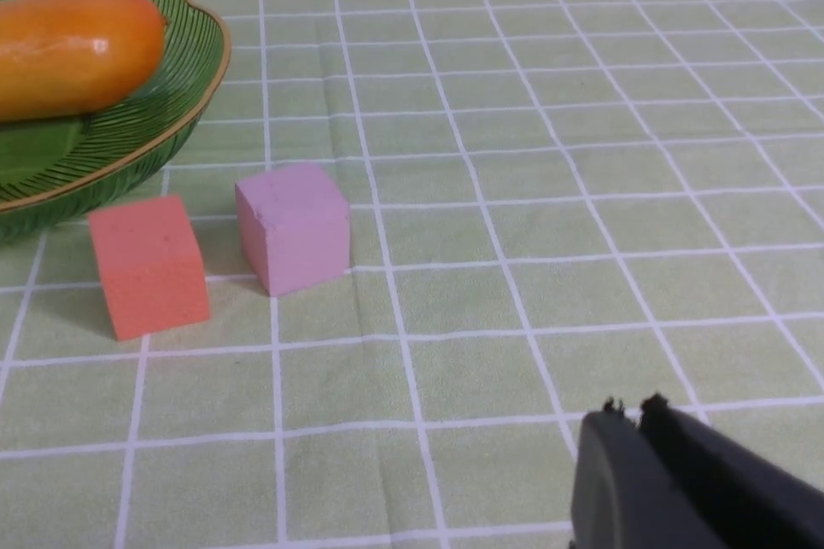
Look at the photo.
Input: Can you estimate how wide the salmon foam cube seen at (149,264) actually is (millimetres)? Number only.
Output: 35
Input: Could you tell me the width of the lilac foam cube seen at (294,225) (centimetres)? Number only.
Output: 5
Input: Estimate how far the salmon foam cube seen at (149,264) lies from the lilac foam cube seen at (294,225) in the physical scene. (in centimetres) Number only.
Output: 5
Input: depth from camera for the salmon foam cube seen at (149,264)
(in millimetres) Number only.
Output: 270
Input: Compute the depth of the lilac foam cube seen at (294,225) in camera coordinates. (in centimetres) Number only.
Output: 29
